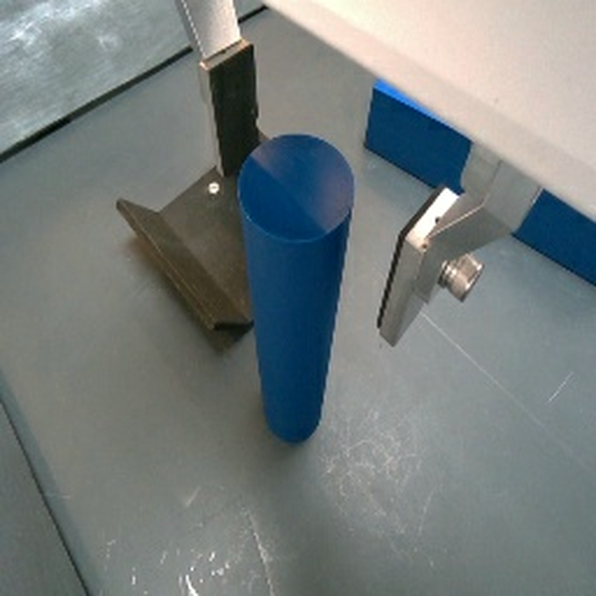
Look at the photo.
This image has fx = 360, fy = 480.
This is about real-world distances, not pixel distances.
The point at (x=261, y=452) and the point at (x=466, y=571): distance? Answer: approx. 13.0 centimetres
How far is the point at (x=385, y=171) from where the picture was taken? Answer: approx. 34.9 centimetres
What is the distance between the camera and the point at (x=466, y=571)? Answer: approx. 20.6 centimetres
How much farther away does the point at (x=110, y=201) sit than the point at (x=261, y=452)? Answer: approx. 9.4 centimetres
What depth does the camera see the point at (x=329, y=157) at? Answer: approx. 14.5 centimetres
